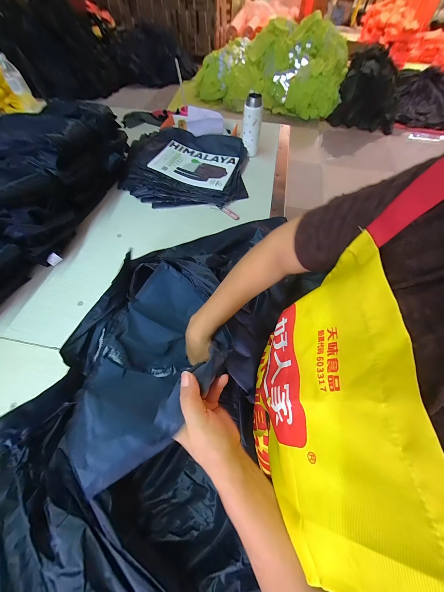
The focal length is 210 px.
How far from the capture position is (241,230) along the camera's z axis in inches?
25.23

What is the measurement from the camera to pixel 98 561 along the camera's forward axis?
288 millimetres

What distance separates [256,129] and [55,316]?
0.917 m

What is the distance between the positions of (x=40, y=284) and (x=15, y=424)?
375 millimetres

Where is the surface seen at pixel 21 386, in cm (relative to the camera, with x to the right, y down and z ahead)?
(-42.9, 19.4, 44.5)

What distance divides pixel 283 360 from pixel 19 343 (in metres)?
0.595

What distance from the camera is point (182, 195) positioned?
2.371 ft

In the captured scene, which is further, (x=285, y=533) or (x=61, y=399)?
(x=61, y=399)

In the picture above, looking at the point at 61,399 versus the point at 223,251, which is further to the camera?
the point at 223,251

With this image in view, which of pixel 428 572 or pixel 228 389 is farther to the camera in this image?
pixel 228 389

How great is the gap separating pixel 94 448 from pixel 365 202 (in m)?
0.451

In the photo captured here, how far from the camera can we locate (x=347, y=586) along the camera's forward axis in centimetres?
14.7

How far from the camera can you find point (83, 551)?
29.2 cm

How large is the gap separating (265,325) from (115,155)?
731 mm

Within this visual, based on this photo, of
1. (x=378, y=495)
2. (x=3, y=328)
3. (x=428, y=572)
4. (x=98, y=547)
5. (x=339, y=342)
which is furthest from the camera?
(x=3, y=328)

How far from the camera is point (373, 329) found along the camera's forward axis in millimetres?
183

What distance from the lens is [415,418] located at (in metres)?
0.132

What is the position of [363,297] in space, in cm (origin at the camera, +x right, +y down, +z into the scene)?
(13.3, 0.1, 19.6)

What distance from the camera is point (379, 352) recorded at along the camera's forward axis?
171 mm

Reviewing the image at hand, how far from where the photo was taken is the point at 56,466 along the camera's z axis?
1.211ft

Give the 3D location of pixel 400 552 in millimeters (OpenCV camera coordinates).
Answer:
(107, 154, 125)

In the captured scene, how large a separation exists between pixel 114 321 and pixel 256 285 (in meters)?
0.325

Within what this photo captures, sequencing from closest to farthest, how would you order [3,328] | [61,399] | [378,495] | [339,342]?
[378,495] → [339,342] → [61,399] → [3,328]
